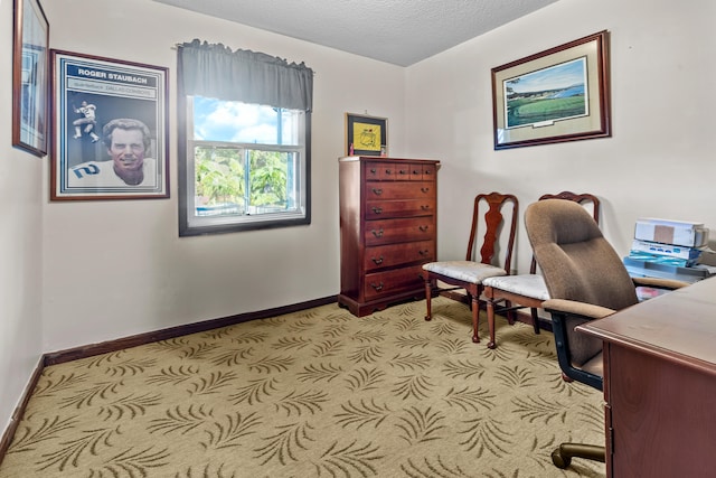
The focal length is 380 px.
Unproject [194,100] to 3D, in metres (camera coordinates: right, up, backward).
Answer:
(-1.31, 1.11, -3.02)

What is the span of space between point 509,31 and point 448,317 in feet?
8.23

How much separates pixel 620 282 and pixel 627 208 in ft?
4.04

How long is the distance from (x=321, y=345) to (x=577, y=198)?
2.18 meters

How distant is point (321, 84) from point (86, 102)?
75.3 inches

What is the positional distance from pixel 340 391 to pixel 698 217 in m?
2.36

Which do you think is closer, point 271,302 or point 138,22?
point 138,22

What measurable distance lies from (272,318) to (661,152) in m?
3.13

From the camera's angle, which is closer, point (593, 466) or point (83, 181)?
point (593, 466)

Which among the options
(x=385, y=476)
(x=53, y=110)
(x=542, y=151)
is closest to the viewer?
(x=385, y=476)

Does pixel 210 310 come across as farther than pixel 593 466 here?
Yes

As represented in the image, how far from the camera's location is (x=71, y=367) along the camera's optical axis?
2.46 m

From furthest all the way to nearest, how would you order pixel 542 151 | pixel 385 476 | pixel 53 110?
pixel 542 151 → pixel 53 110 → pixel 385 476

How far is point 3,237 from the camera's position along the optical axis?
5.46 ft

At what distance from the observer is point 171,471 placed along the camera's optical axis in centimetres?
152

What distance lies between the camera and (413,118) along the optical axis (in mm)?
4203

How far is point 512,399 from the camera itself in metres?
2.03

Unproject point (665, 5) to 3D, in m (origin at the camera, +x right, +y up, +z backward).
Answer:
(1.88, 1.43, -2.32)

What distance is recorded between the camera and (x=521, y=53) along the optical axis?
312 cm

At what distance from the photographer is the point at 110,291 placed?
2703mm

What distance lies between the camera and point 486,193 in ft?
11.6

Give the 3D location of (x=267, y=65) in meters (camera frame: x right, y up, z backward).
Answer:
(-0.77, 1.49, -3.24)

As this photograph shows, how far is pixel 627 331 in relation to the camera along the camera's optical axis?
0.87m
